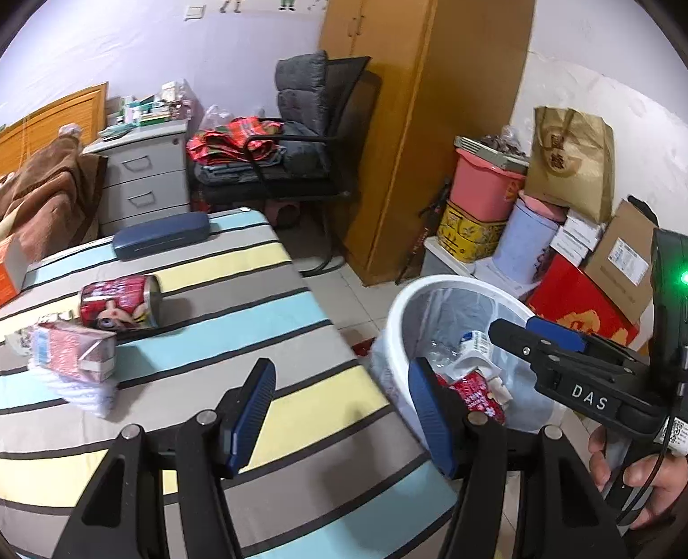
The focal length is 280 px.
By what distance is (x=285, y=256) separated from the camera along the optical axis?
0.336 metres

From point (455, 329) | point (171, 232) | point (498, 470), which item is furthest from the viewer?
point (455, 329)

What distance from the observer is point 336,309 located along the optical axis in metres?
0.978

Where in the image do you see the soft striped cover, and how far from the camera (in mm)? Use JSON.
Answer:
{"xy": [237, 316], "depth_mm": 250}

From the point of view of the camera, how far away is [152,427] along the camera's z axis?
146mm

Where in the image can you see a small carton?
(71,354)

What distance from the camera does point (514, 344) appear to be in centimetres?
14.7

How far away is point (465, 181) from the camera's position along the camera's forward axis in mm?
823

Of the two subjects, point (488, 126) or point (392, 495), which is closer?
point (392, 495)

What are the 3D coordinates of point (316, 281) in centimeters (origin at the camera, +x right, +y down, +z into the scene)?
(-10.9, 1.0, 107.4)

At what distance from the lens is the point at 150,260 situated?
286mm

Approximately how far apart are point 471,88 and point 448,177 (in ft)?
1.145

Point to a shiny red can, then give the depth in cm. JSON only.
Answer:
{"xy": [118, 302], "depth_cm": 17.7}

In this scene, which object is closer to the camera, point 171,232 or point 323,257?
point 171,232

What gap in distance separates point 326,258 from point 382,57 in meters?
0.787

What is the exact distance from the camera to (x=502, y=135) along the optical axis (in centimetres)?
83.2

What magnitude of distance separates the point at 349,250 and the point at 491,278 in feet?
1.846

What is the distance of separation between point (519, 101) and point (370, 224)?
839 millimetres

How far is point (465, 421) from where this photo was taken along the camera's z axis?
70mm

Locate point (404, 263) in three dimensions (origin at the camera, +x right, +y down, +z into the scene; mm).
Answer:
(248, -66, 1109)
